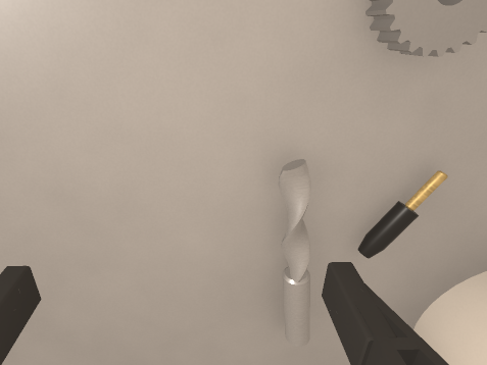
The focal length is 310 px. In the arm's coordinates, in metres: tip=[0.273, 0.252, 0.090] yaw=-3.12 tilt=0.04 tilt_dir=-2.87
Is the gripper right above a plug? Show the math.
Plug: at (397, 219)
Going straight down, the gripper lands at: (183, 228)
Error right in the picture ≈ 0.085 m
Error up in the picture ≈ 0.006 m
Picture right, in the arm's axes = (cos(yaw), sin(yaw)) = (cos(-3.12), sin(-3.12)) = (-1.000, -0.022)
Picture up, in the arm's axes = (-sin(yaw), cos(yaw)) = (0.022, -1.000)
Move = error right × picture right + error up × picture up = 0.085 × (-1.000, -0.022) + 0.006 × (0.022, -1.000) = (-0.085, -0.008) m
Goal = tip + move = (0.273, 0.252) + (-0.085, -0.008) = (0.188, 0.244) m
Length of the move = √((-0.085)² + (-0.008)²) = 0.085 m
Lined up (within 0.02 m)? 0.085 ≥ 0.02, so no
